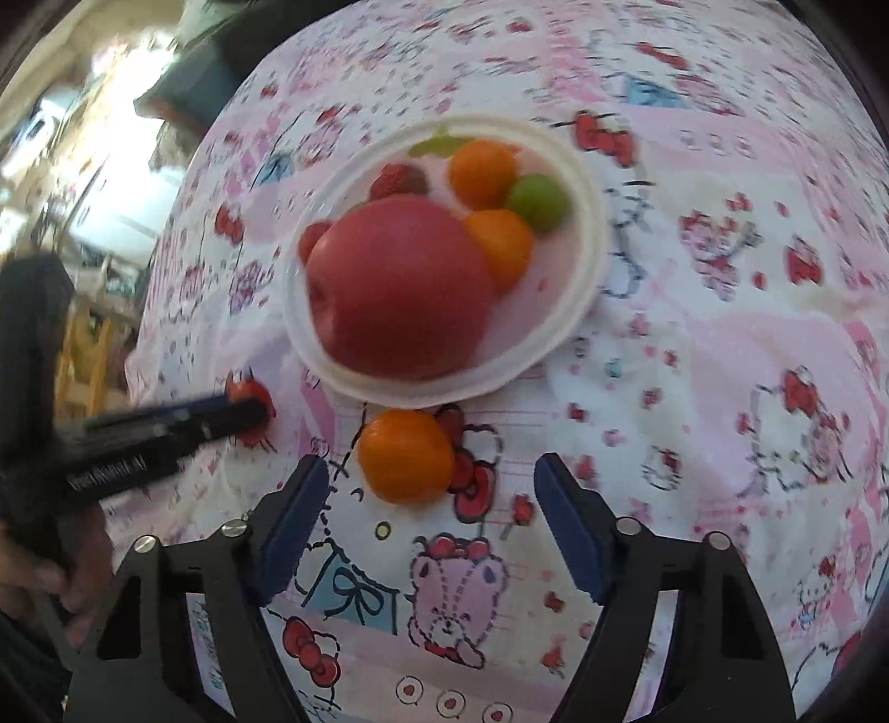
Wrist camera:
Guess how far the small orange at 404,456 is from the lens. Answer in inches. 5
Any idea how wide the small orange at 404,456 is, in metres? 0.04
